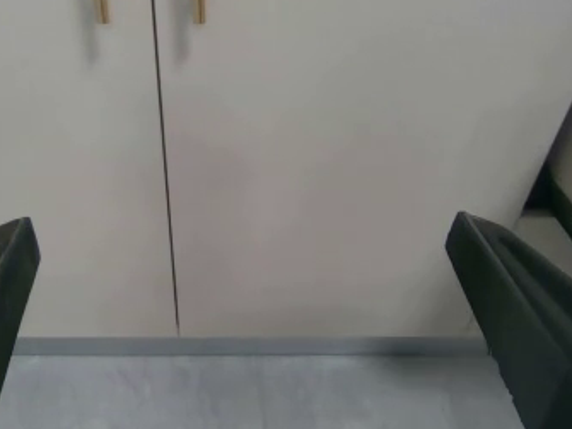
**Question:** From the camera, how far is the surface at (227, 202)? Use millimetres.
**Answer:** 617 millimetres

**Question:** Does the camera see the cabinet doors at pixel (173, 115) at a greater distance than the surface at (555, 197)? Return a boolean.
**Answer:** false

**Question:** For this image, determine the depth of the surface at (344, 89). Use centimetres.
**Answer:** 54.9 centimetres

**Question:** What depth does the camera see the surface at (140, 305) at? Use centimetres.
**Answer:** 70.9 centimetres

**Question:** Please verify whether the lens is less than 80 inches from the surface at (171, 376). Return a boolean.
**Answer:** true

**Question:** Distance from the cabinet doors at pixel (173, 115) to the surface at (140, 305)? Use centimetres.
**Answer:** 28.4 centimetres

